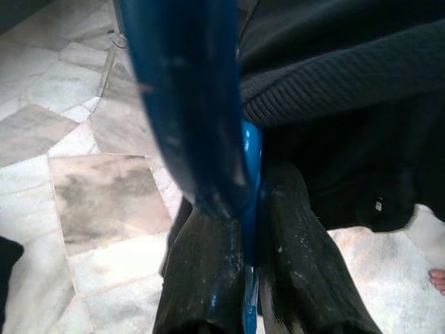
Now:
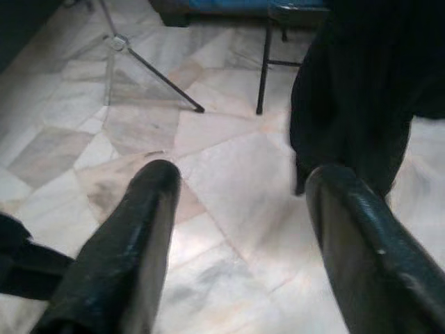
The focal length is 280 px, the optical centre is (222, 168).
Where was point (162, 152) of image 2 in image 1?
[144, 157]
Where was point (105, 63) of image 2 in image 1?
[106, 54]
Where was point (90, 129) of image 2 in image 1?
[76, 116]
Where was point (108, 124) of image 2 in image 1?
[95, 116]
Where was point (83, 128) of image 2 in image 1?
[69, 114]
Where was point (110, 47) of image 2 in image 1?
[113, 42]
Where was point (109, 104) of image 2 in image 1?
[102, 95]
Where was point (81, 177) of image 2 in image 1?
[53, 166]
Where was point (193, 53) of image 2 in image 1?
hidden
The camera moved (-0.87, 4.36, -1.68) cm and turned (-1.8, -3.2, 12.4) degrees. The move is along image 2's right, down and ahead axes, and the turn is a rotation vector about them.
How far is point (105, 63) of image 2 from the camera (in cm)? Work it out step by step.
Match in image 1: (106, 54)
Lens distortion: small
With the camera's turn undone = (106, 54) rotated by (1.8, 3.2, -12.4) degrees = (100, 72)
Shift in y = 72 - 63 = 9 px, too small to triangulate
Depth: about 126.6 cm
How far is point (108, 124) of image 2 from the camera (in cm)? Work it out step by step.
Match in image 1: (95, 116)
Lens distortion: small
With the camera's turn undone = (95, 116) rotated by (1.8, 3.2, -12.4) degrees = (104, 135)
Shift in y = 135 - 124 = 11 px
Pixels from centre = 135 - 168 = -33 px
Depth = (focal length * move down - pixels from centre * move ahead) / shift = (280 * 4.36 - (-33) * (-1.68)) / 11 = (1220.8 - 55.44) / 11 = 1165.36 / 11 = 105.9 cm
